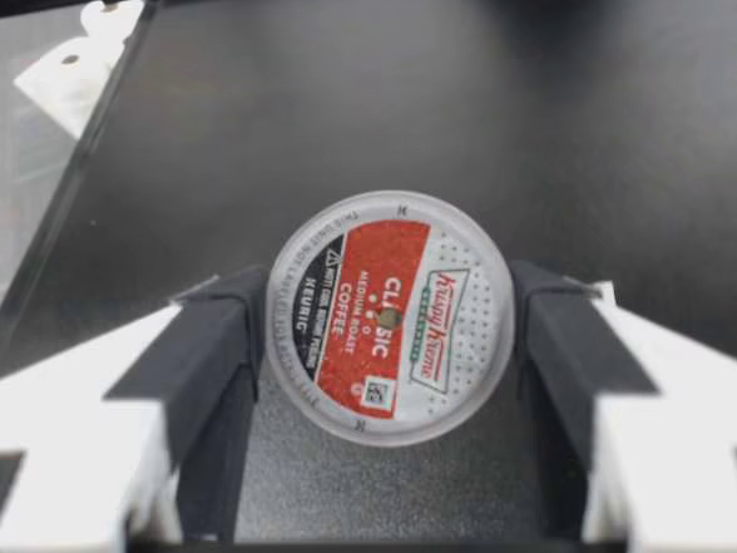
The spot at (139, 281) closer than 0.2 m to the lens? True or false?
False
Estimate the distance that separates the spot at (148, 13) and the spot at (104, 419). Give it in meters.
0.616
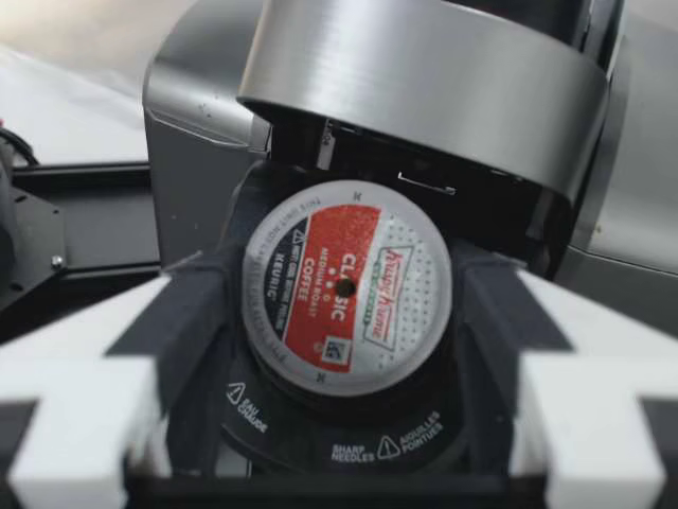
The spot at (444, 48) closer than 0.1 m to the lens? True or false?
False
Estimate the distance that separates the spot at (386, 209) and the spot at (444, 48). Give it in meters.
0.049
